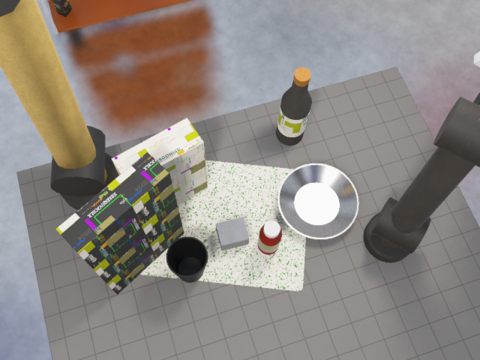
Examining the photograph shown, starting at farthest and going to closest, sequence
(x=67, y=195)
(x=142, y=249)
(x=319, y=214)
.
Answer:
(x=319, y=214), (x=67, y=195), (x=142, y=249)

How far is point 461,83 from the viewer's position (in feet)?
7.259

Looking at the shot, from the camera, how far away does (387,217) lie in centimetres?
100.6

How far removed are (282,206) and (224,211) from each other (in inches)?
4.71

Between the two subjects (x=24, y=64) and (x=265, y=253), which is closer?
(x=24, y=64)

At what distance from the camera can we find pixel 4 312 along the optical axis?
5.999 feet

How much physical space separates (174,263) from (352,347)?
1.224 ft

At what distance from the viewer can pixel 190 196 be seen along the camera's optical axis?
113.9cm

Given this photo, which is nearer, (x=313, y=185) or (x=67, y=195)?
(x=67, y=195)

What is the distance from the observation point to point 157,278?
1081mm

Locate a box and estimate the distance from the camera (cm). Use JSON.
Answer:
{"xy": [127, 223], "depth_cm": 84.8}

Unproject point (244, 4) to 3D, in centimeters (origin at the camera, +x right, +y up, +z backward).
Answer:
(1.8, 75.0, -234.5)

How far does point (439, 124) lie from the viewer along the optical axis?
2.137 metres

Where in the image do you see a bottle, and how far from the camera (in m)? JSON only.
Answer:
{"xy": [269, 238], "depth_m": 1.023}

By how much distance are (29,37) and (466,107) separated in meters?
0.573

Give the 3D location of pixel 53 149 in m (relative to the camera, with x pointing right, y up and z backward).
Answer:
(-0.314, 0.051, -0.926)

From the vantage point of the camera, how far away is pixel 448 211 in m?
1.149

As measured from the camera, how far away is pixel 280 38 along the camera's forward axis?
7.479ft

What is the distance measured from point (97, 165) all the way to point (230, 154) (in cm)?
29.7
